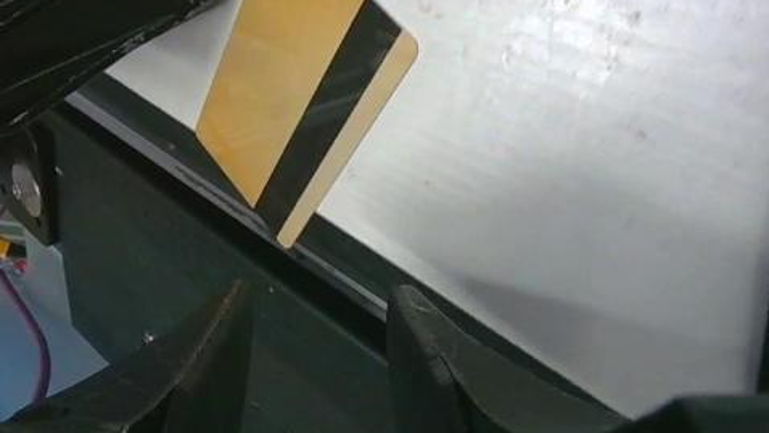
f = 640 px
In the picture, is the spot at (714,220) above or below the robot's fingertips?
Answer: above
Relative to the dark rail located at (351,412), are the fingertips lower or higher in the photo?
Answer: higher
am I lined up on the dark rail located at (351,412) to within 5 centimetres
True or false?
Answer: false
